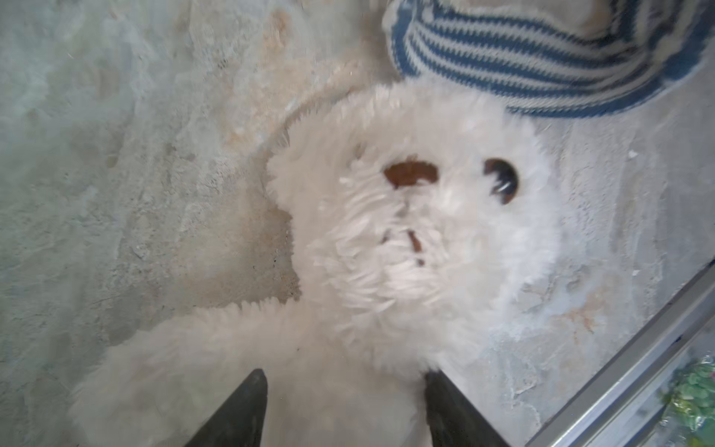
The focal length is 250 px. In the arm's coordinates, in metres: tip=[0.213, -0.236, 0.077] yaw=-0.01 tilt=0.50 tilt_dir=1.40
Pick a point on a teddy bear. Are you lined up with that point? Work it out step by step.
Teddy bear: pixel (410, 183)
Going straight down, the gripper lands at: (333, 322)
Offset right in the image: about 0.021 m
Offset up in the image: about 0.067 m
Image right, in the arm's axes = (cos(yaw), sin(yaw)) = (cos(-0.01), sin(-0.01)) = (1.000, -0.010)
Image up, in the arm's axes = (-sin(yaw), cos(yaw)) = (0.010, 1.000)
Move = offset right * image right + offset up * image up = 0.021 * (1.000, -0.010) + 0.067 * (0.010, 1.000) = (0.022, 0.067) m
Goal = tip + move = (0.213, -0.236) + (0.022, 0.067) = (0.235, -0.169) m
Distance to move = sqrt(0.022^2 + 0.067^2) = 0.071 m
Lined up (within 0.02 m)? 0.071 >= 0.02, so no
